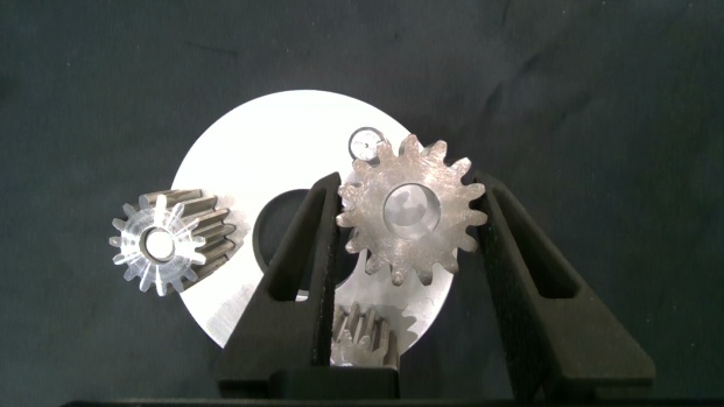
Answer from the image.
[request] I'm trying to figure out how much farther back the spot at pixel [232, 287] is than the spot at pixel [546, 253]. Any idea?
Options: 6.7 cm | 4.8 cm | 9.6 cm | 3.4 cm
[reply] 9.6 cm
[request] What distance separates the spot at pixel [695, 36] from the camera?
Options: 110.3 cm | 15.3 cm | 57.1 cm | 29.5 cm
[reply] 15.3 cm
[request] Find the distance between the spot at pixel [690, 269] and the camera.
Options: 11.7 cm | 8.3 cm | 16.5 cm | 23.2 cm
[reply] 16.5 cm
[request] depth from camera for the spot at pixel [358, 76]
Options: 8.5 cm | 16.9 cm | 33.6 cm
[reply] 16.9 cm
[request] What distance separates the spot at pixel [554, 196] from the camera?
Options: 42.3 cm | 16.6 cm | 26.5 cm
[reply] 16.6 cm
[request] Report the point-to-point distance between the spot at pixel [690, 269] and the spot at pixel [232, 287].
Options: 90.1 cm | 10.1 cm | 21.0 cm | 43.5 cm
[reply] 21.0 cm
[request] How far is it from the spot at pixel [695, 36] over to the spot at pixel [554, 196]?
Options: 4.9 cm | 2.8 cm | 14.9 cm | 8.5 cm
[reply] 8.5 cm
